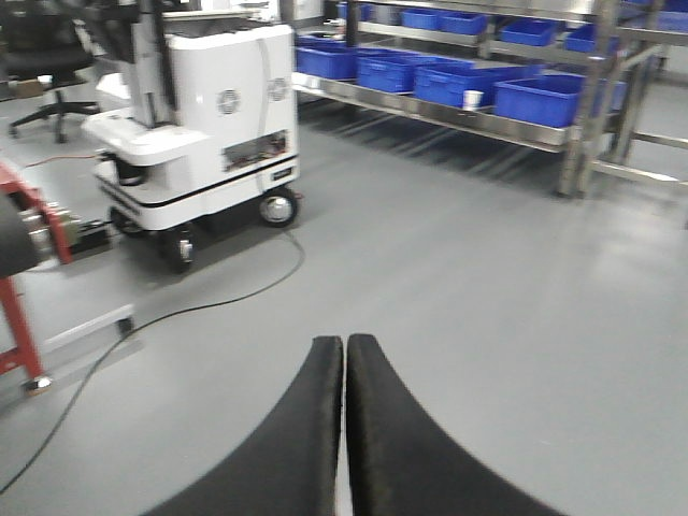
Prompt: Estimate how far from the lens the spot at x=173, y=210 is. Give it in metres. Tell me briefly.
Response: Maybe 1.91 metres.

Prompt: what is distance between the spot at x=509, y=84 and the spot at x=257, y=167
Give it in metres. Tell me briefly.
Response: Around 1.30 metres.

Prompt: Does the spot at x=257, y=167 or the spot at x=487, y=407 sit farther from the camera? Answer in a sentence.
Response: The spot at x=257, y=167 is the farther one.

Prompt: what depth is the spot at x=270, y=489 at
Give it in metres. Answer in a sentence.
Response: The spot at x=270, y=489 sits about 0.06 metres away.

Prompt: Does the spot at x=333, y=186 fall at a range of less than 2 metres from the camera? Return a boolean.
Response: False

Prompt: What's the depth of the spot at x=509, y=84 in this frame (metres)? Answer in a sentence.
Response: The spot at x=509, y=84 sits about 2.55 metres away.

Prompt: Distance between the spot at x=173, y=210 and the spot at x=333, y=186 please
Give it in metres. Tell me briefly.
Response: 1.06 metres or so.

